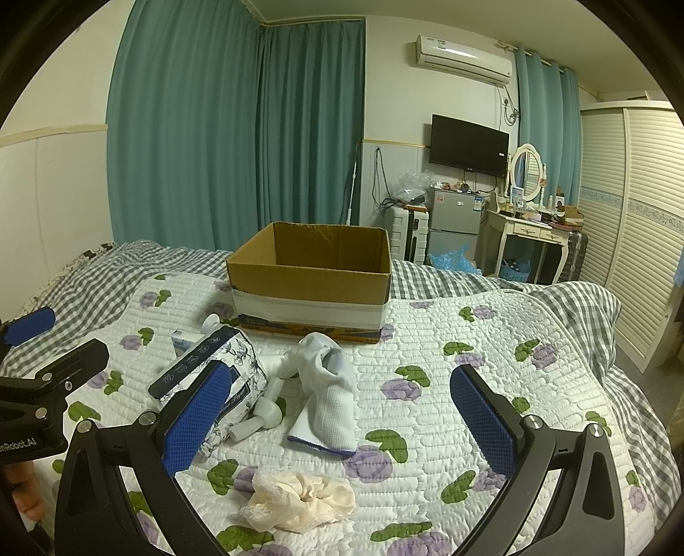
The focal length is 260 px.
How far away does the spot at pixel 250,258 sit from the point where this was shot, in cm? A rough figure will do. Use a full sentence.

The spot at pixel 250,258 is at a depth of 40 cm.

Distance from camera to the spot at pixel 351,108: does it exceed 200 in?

No

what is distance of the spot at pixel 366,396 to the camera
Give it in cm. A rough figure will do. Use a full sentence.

In this image, the depth of the spot at pixel 366,396 is roughly 28 cm.

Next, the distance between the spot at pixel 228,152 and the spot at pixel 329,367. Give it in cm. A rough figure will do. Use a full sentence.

Measured point to point, the spot at pixel 228,152 and the spot at pixel 329,367 are 182 cm apart.

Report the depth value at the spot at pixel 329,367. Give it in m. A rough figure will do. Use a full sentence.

The spot at pixel 329,367 sits 0.25 m from the camera.

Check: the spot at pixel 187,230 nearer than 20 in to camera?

No

